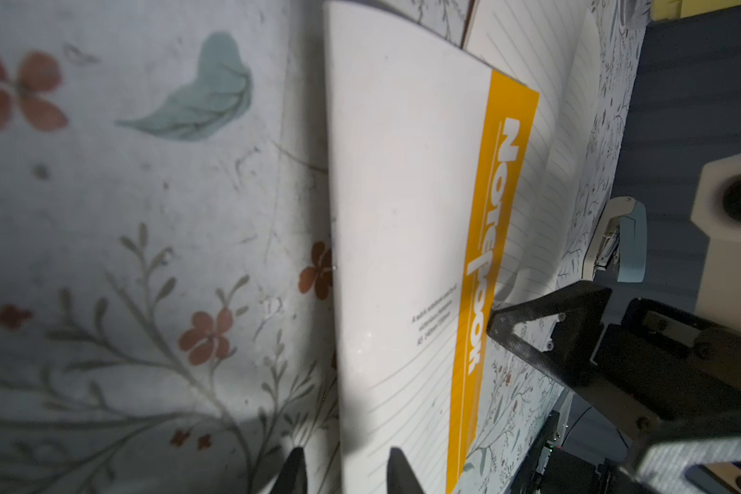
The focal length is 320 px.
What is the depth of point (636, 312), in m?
0.194
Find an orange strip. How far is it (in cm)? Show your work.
Pixel: (512, 103)
Endpoints: (447, 465), (516, 82)
Apparent span = √((516 − 447)² + (465 − 82)²) = 389 px
Physical span ≈ 19.5 cm
Depth = focal length × physical span / apparent span = 320 × 19.5 / 389 = 16.0 cm
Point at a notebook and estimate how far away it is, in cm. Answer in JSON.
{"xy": [436, 127], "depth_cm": 10.5}
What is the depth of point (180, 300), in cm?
6.8
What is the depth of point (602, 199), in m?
0.478
